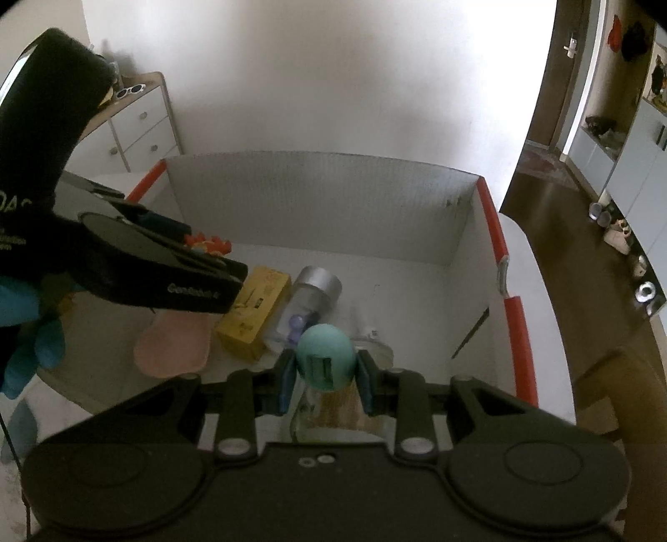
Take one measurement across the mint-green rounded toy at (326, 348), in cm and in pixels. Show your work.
Actual span ≈ 3.0 cm
Edges: (326, 324), (326, 391)
Span in the image = 391 - 324 = 67 px
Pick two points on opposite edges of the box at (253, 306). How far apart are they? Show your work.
Actual span ≈ 7.6 cm
Edges: (233, 353), (270, 268)
Span in the image = sqrt((270 - 233)^2 + (353 - 268)^2) = 93 px
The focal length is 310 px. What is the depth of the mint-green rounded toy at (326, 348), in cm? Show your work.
Distance = focal length * actual span / span in the image = 310 * 3.0 / 67 = 13.9 cm
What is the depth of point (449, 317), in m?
0.259
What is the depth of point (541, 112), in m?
1.870
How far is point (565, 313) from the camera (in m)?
1.135
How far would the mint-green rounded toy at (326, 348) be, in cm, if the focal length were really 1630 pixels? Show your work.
Distance = focal length * actual span / span in the image = 1630 * 3.0 / 67 = 73.0 cm
